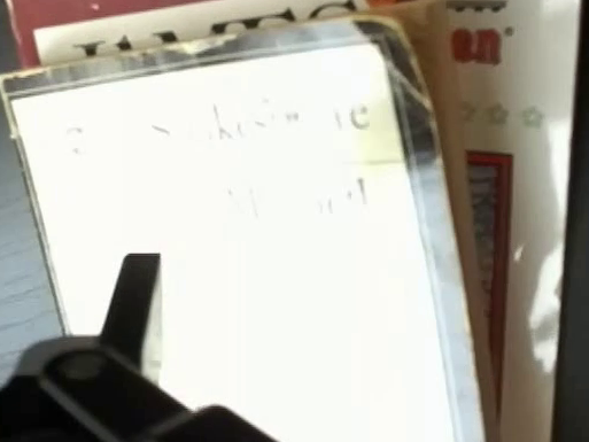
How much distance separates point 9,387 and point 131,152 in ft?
0.31

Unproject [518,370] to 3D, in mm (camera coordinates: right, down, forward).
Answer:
(59, 39, 230)

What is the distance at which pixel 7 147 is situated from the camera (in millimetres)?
254

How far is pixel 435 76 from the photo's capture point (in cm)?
18.6

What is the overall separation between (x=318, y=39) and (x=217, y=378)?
8.9cm

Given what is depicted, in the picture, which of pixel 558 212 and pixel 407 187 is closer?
pixel 407 187

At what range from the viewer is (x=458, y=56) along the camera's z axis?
0.21m

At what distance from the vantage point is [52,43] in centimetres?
21.1

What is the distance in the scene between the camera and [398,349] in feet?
0.66

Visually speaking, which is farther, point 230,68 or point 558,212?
point 558,212

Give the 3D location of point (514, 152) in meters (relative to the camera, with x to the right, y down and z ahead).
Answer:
(0.054, -0.017, 0.212)

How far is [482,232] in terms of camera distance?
21.9cm

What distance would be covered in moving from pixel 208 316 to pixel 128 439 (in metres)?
0.12

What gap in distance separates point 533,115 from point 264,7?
7.0 cm

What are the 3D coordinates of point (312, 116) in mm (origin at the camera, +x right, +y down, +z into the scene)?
(4, -23, 188)

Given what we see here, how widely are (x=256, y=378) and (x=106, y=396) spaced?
107 mm

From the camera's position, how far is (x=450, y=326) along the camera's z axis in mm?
196

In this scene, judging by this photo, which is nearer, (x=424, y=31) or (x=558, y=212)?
(x=424, y=31)

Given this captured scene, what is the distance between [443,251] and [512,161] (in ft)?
0.12

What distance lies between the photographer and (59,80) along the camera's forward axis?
0.658ft

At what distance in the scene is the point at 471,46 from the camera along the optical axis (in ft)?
0.68
